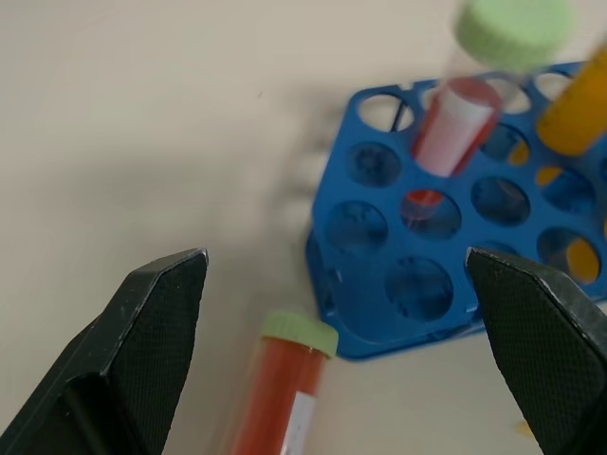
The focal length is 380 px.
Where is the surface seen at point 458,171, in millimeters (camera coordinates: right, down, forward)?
(73, -29, 177)

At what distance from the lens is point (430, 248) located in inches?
6.33

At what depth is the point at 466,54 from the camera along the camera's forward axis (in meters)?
0.126

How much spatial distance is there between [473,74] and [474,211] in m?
0.063

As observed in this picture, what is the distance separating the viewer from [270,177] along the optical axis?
0.732 feet

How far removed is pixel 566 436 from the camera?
6.3cm

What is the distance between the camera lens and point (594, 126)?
0.174m

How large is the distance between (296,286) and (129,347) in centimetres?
13.4

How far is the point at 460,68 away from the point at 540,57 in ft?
0.081

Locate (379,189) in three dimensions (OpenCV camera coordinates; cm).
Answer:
(3.5, -2.0, 17.3)

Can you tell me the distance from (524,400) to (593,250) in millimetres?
128

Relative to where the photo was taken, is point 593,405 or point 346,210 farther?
point 346,210

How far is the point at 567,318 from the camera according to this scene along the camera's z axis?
0.063 meters

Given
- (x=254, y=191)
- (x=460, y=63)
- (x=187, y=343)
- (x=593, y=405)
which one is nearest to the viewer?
(x=593, y=405)

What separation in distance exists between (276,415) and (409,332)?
60 millimetres

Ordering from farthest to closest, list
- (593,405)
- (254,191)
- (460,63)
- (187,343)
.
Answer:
1. (254,191)
2. (460,63)
3. (187,343)
4. (593,405)

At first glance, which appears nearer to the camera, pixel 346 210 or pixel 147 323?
pixel 147 323

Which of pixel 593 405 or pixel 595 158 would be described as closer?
pixel 593 405

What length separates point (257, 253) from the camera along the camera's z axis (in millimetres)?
200

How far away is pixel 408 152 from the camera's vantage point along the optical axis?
0.603ft

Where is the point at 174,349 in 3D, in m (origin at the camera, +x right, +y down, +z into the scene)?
(-0.027, 0.024, 0.077)

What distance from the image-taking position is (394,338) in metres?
0.140
